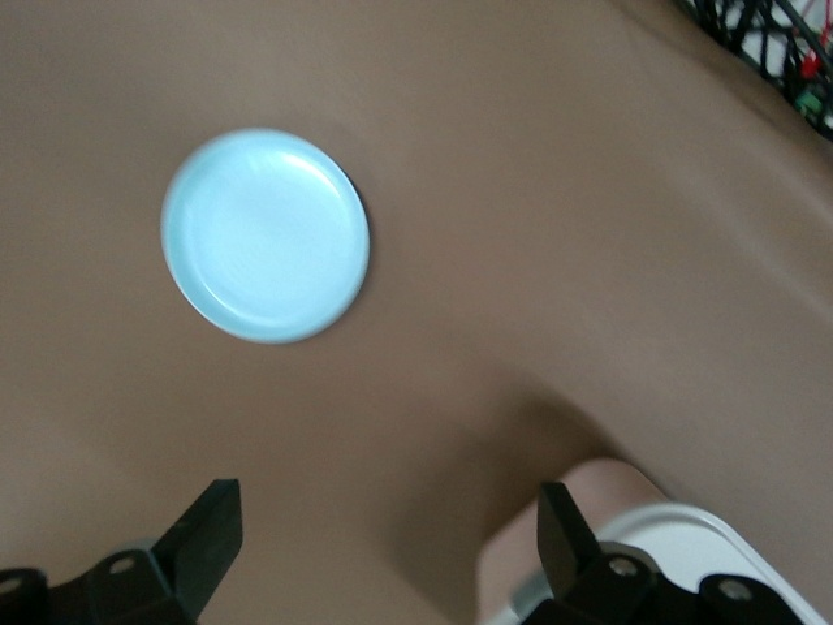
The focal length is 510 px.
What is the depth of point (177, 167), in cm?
46.1
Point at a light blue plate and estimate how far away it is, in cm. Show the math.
Position in the image: (267, 237)
Edges: (265, 130), (265, 341)
Apparent size = 341 - 130 = 211 px
True size ~ 19.0 cm
Depth = focal length * true size / apparent size = 510 * 19.0 / 211 = 45.9 cm
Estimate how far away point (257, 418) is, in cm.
49.9
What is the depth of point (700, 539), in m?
0.344
